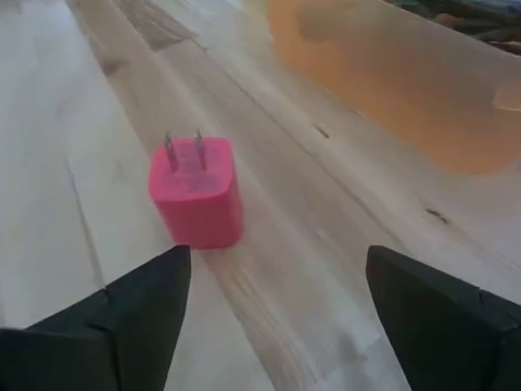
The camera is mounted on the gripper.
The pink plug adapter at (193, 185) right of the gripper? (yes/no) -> no
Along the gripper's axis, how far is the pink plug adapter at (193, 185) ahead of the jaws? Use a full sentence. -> Ignoring sideways offset, the pink plug adapter at (193, 185) is ahead of the fingertips along the tool axis by 3.6 centimeters.
